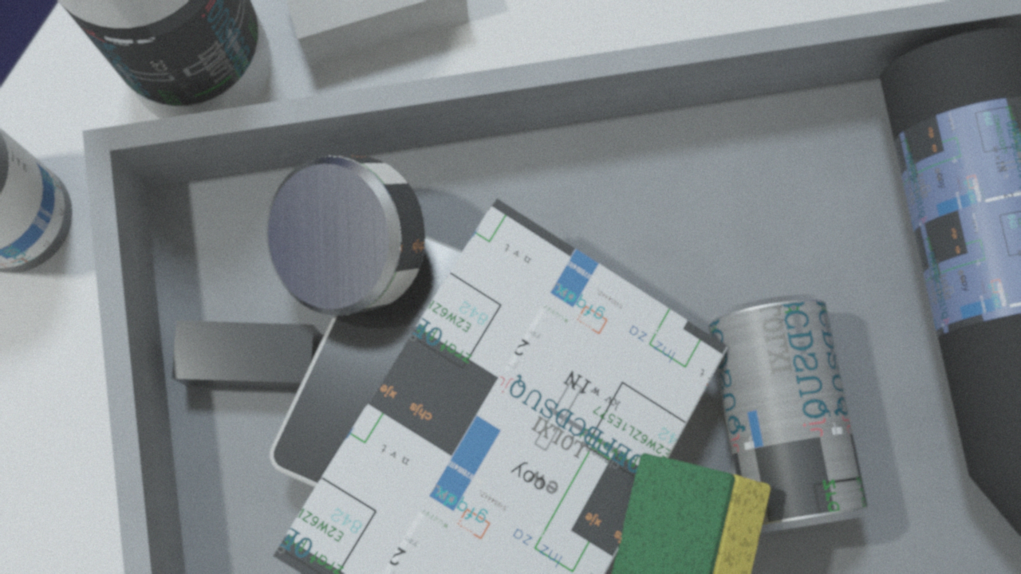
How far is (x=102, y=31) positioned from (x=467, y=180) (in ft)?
0.758

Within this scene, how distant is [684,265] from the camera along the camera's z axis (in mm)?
794

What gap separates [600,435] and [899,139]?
0.243 m

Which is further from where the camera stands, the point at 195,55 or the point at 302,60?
the point at 302,60

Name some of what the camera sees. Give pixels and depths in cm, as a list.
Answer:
- can (345, 234): 70.8 cm

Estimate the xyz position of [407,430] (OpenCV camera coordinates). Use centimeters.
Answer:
(-5.2, 7.3, 68.1)

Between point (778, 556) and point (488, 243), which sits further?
point (778, 556)

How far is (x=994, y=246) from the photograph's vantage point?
709mm

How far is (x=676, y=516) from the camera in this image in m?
0.676

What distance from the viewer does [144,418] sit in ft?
2.374

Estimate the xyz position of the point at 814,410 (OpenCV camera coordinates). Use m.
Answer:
(0.161, 0.065, 0.711)

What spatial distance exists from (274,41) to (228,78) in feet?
0.228

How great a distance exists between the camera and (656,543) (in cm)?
67.9

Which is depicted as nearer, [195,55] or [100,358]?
[195,55]

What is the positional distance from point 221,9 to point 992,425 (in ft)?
1.506

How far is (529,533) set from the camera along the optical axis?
26.94 inches

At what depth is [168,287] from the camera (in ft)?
2.606

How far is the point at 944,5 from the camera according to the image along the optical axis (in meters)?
0.749
